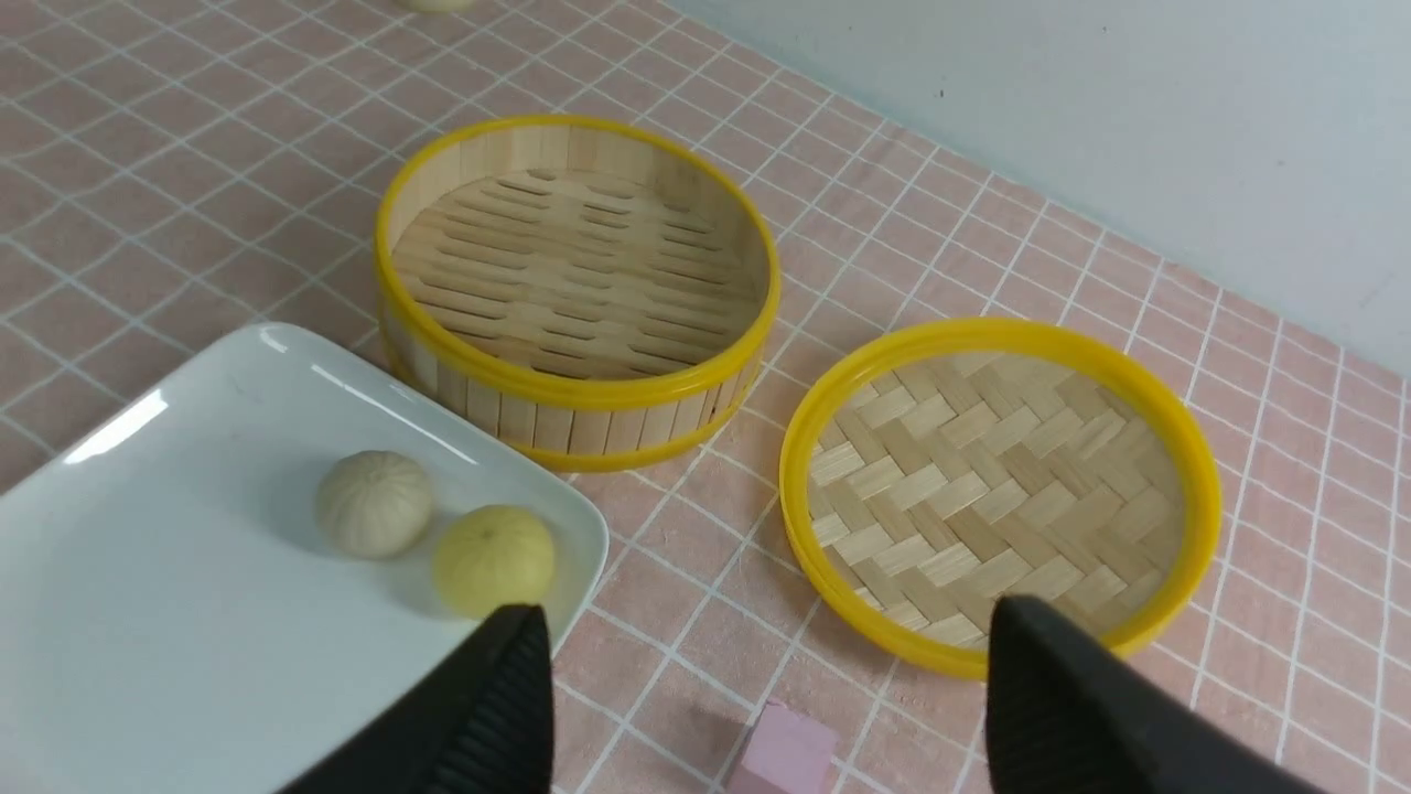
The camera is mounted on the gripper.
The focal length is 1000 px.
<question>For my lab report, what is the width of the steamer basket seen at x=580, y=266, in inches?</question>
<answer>9.0 in</answer>
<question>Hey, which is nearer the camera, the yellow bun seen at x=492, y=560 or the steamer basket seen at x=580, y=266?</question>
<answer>the yellow bun</answer>
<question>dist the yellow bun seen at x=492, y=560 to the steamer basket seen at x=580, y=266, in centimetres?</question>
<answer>22.1 cm</answer>
